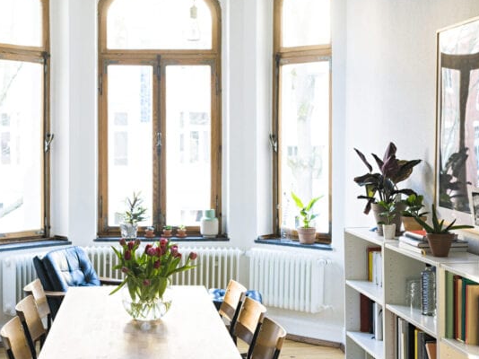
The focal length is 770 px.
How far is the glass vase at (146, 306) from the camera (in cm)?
411.3
